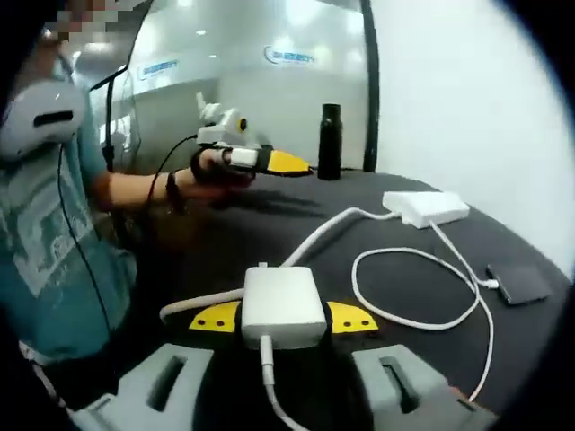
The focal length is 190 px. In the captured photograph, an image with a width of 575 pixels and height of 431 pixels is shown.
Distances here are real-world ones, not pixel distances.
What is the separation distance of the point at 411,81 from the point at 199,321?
3.125 feet

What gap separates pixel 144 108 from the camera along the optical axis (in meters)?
0.613

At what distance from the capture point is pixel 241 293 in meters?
0.126

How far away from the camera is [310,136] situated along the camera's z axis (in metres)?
0.852

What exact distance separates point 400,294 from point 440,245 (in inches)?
5.41

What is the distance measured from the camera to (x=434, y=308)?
0.108 metres

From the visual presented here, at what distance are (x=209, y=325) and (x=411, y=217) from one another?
0.305 m

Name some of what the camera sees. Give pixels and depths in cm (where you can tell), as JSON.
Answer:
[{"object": "white power strip", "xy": [426, 206], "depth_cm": 24.8}, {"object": "white charger", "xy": [284, 305], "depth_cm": 8.8}, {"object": "black table", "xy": [225, 233], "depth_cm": 22.3}, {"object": "black bottle", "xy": [331, 142], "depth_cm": 47.7}, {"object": "dark phone", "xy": [514, 283]}]

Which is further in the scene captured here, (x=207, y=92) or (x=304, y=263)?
(x=207, y=92)

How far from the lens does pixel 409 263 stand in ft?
0.557

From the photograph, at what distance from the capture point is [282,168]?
21.7cm

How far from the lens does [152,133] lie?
684 millimetres

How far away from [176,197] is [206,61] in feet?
2.544

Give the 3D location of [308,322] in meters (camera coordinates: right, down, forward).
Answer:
(0.010, 0.050, 0.077)

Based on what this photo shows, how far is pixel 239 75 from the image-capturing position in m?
0.672

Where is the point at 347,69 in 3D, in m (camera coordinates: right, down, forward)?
(0.309, -0.737, 0.724)

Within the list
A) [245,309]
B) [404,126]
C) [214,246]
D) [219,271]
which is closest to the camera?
[245,309]

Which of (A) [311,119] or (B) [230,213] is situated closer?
(B) [230,213]
